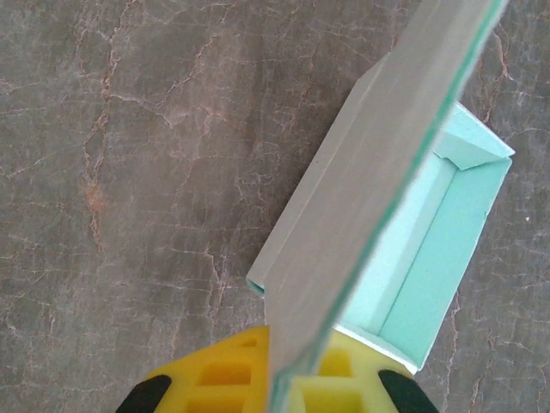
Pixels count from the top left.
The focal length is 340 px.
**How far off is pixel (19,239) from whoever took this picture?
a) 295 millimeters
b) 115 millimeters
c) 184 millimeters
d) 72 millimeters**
c

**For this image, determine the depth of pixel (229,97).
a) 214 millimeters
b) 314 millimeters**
a

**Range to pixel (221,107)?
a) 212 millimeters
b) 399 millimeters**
a

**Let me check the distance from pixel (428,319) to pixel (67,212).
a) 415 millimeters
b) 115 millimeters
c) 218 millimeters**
c

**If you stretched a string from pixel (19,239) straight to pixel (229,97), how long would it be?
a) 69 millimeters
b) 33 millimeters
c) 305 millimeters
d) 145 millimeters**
d

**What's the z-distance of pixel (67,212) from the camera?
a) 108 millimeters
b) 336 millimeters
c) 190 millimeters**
c

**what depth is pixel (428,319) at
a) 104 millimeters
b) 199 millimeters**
b

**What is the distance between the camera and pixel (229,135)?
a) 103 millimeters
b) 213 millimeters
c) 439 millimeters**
b

